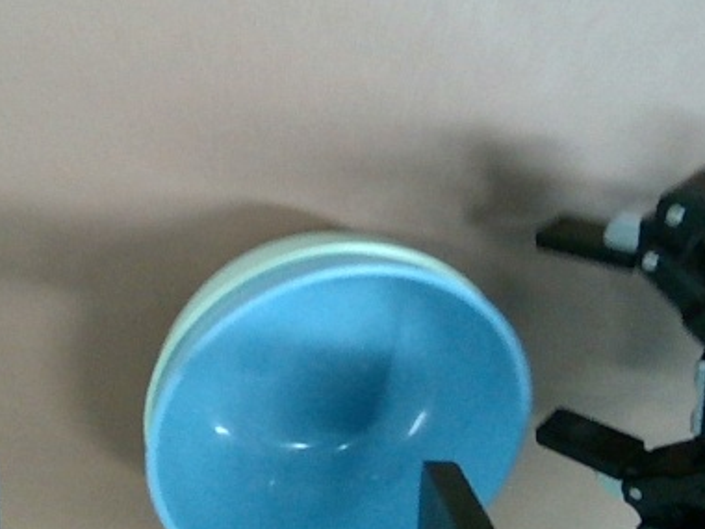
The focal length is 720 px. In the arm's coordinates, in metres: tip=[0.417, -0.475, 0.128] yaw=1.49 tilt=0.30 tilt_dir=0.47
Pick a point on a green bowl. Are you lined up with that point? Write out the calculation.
Green bowl: pixel (229, 277)
Spot straight below the gripper: (186, 345)
Offset right in the image ≈ 0.017 m
Offset up in the image ≈ 0.012 m
Image right, in the arm's axes = (cos(yaw), sin(yaw)) = (cos(1.49), sin(1.49)) = (0.081, 0.997)
Image up, in the arm's axes = (-sin(yaw), cos(yaw)) = (-0.997, 0.081)
Move = offset right · image right + offset up · image up = 0.017 · (0.081, 0.997) + 0.012 · (-0.997, 0.081) = (-0.011, 0.018) m
Target = tip + move = (0.417, -0.475) + (-0.011, 0.018) = (0.406, -0.457) m
Distance to move = √((-0.011)² + 0.018²) = 0.021 m
Lined up (within 0.02 m)? 0.021 ≥ 0.02, so no
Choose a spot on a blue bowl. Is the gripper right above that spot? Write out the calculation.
Blue bowl: pixel (338, 427)
Spot straight below the gripper: (186, 345)
Offset right in the image ≈ 0.064 m
Offset up in the image ≈ -0.069 m
Image right, in the arm's axes = (cos(yaw), sin(yaw)) = (cos(1.49), sin(1.49)) = (0.081, 0.997)
Image up, in the arm's axes = (-sin(yaw), cos(yaw)) = (-0.997, 0.081)
Move = offset right · image right + offset up · image up = 0.064 · (0.081, 0.997) + (-0.069) · (-0.997, 0.081) = (0.074, 0.058) m
Target = tip + move = (0.417, -0.475) + (0.074, 0.058) = (0.491, -0.417) m
Distance to move = √(0.074² + 0.058²) = 0.094 m
Lined up (within 0.02 m)? 0.094 ≥ 0.02, so no
